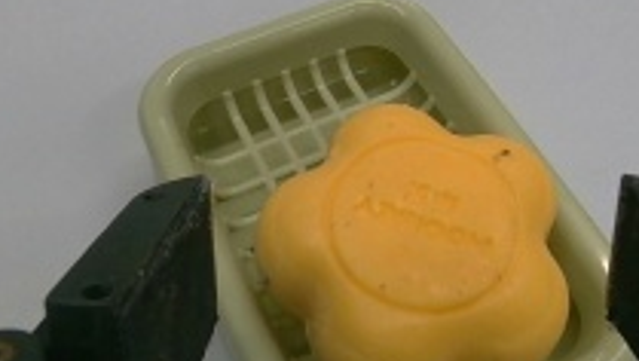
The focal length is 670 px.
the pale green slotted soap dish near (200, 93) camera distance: 178mm
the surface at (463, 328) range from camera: 121mm
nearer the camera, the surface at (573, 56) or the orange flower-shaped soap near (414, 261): the orange flower-shaped soap near (414, 261)
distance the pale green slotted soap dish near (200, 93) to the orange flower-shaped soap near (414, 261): 82mm
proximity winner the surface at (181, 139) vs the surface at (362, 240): the surface at (362, 240)
